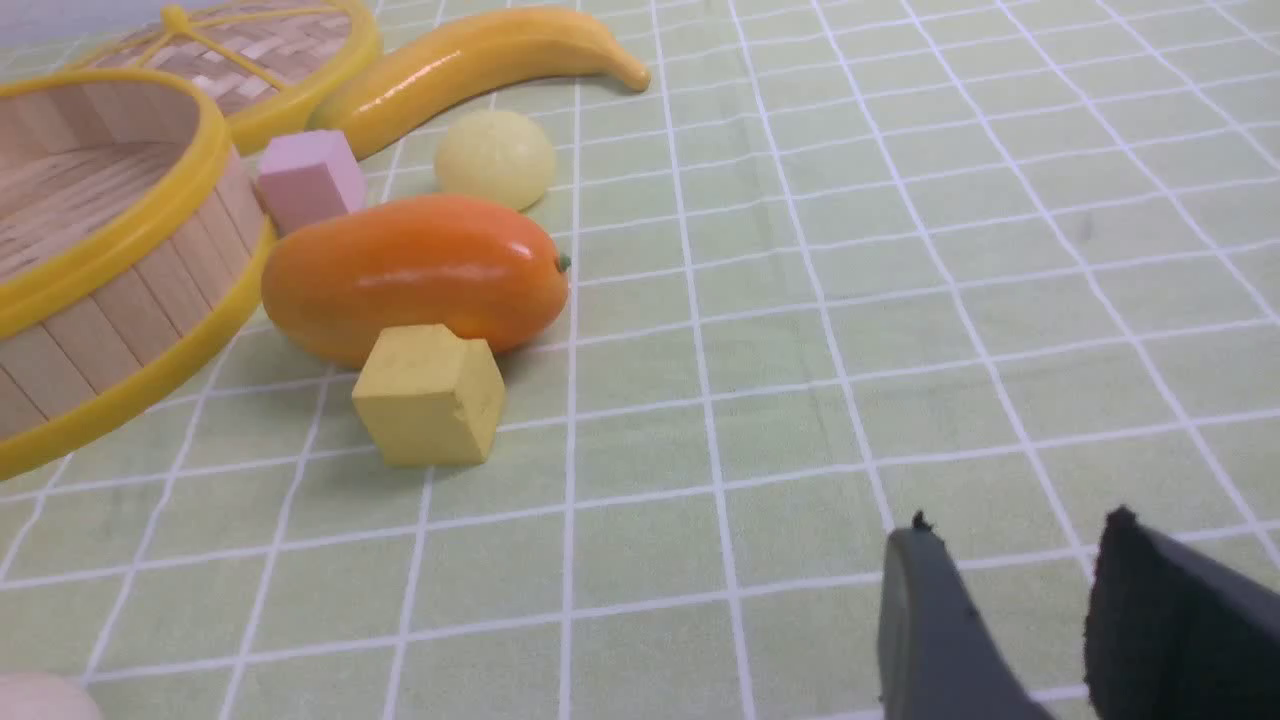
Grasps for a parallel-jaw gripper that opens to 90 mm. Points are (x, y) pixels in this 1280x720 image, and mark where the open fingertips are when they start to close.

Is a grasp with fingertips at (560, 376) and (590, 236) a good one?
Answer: No

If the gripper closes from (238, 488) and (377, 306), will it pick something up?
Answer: No

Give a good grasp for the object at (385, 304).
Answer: [[344, 393], [532, 365]]

